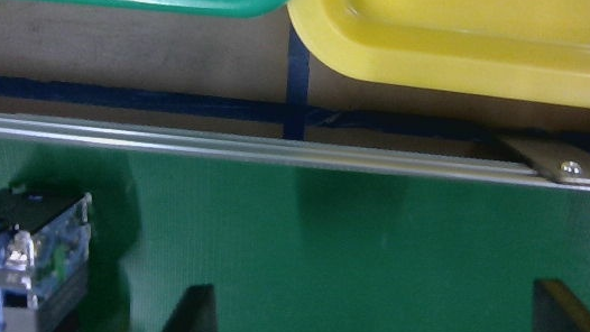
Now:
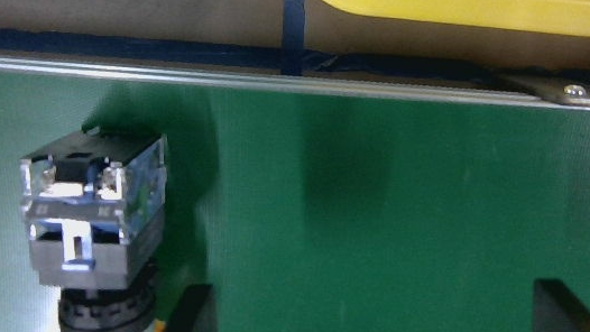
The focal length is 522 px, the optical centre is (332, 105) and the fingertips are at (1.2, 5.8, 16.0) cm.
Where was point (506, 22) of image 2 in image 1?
[507, 92]
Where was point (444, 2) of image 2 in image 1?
[446, 72]
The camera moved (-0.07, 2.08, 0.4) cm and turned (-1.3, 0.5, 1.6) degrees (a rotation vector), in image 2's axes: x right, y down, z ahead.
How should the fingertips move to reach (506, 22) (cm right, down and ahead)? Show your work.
In image 1: (507, 92)
Lens distortion: small
Without the rotation = (507, 92) rotated by (1.3, -0.5, -1.6) degrees = (502, 75)
Disparity in y = 75 - 22 = 53 px
Pixels from centre = 75 - 105 = -30 px
Depth = (focal length * move down - pixels from centre * move ahead) / disparity = (522 * 2.08 - (-30) * 0.4) / 53 = (1085.76 - (-12)) / 53 = 1097.76 / 53 = 20.7 cm
Right of the camera = (x - centre x) * depth / focal length = (506 - 332) * 20.7 / 522 = 6.9 cm
Down from the camera = (y - centre y) * depth / focal length = (22 - 105) * 20.7 / 522 = -3.3 cm
From the fingertips = (right, down, depth) - fingertips = (6.9, -3.3, 20.7) - (1.2, 5.8, 16.0) = (5.7, -9.1, 4.7) cm
Would the fingertips close on that exact spot? no
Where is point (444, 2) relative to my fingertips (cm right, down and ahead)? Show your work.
In image 1: (446, 72)
Lens distortion: small
Without the rotation = (446, 72) rotated by (1.3, -0.5, -1.6) degrees = (440, 57)
Disparity in y = 57 - 2 = 55 px
Pixels from centre = 57 - 105 = -48 px
Depth = (focal length * move down - pixels from centre * move ahead) / disparity = (522 * 2.08 - (-48) * 0.4) / 55 = (1085.76 - (-19.2)) / 55 = 1104.96 / 55 = 20.1 cm
Right of the camera = (x - centre x) * depth / focal length = (444 - 332) * 20.1 / 522 = 4.3 cm
Down from the camera = (y - centre y) * depth / focal length = (2 - 105) * 20.1 / 522 = -4.0 cm
From the fingertips = (right, down, depth) - fingertips = (4.3, -4.0, 20.1) - (1.2, 5.8, 16.0) = (3.1, -9.8, 4.1) cm
Would the fingertips close on that exact spot? no
